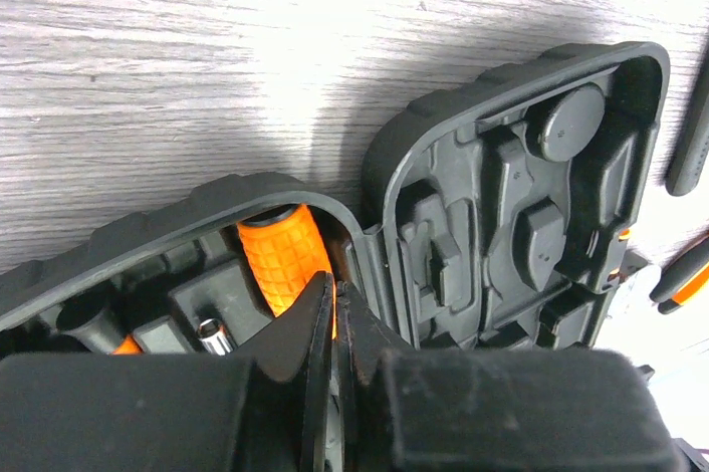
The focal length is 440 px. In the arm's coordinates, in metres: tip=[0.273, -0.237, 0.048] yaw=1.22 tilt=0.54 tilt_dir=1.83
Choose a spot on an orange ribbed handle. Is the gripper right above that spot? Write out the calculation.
Orange ribbed handle: at (282, 254)
Going straight down, the gripper lands at: (290, 233)
Offset right in the picture: about -0.016 m
Offset up in the picture: about 0.017 m (measured parallel to the ground, though from here the point appears below the landing spot)
Picture right, in the arm's axes = (cos(yaw), sin(yaw)) = (cos(1.22), sin(1.22)) = (0.344, 0.939)
Picture up, in the arm's axes = (-sin(yaw), cos(yaw)) = (-0.939, 0.344)
Move = offset right * picture right + offset up * picture up = -0.016 * (0.344, 0.939) + 0.017 * (-0.939, 0.344) = (-0.021, -0.009) m
New position = tip + move = (0.273, -0.237) + (-0.021, -0.009) = (0.252, -0.246) m
Distance to move = sqrt((-0.021)^2 + (-0.009)^2) = 0.023 m
Lined up (within 0.02 m)? 0.023 >= 0.02, so no
